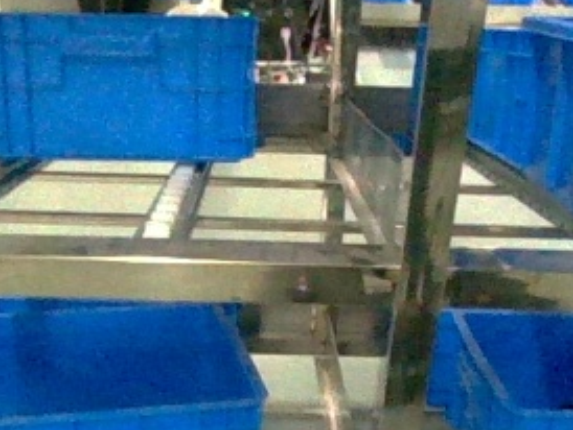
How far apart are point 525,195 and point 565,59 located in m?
0.192

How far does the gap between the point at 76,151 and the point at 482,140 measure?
1.791 ft

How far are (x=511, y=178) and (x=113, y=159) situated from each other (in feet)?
1.541

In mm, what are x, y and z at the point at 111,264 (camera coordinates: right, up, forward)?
(-139, -40, 674)

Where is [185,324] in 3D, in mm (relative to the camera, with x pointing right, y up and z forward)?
(-144, -158, 1198)

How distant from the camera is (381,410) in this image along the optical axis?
75.2cm

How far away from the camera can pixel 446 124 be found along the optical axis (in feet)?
2.051

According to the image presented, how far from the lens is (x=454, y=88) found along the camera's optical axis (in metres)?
0.616

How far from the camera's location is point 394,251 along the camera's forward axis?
2.314ft

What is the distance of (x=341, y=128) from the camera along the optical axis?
4.257 ft

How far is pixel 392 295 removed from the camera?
69.3cm

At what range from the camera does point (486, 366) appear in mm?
1033

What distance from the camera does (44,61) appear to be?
0.945 metres

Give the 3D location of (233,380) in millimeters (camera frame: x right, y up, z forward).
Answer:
(-69, -218, 1088)

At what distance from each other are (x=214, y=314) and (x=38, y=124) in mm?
372

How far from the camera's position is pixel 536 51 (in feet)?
3.110
